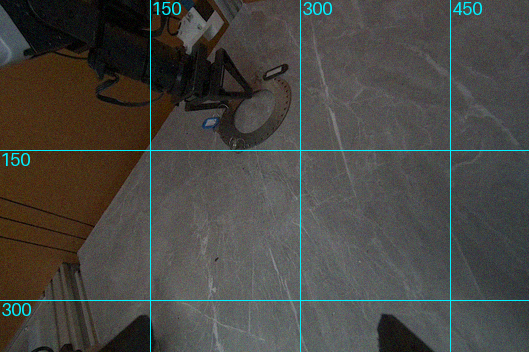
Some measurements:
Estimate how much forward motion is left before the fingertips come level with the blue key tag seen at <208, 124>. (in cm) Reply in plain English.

I'd say 40.7cm.

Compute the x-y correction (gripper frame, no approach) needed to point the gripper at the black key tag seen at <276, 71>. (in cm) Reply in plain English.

Shift it 2.7cm right and 8.0cm up.

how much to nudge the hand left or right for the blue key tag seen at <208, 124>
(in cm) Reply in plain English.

My estimate is 10.3cm left.

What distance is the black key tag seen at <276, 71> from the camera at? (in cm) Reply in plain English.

Close to 40.9cm.

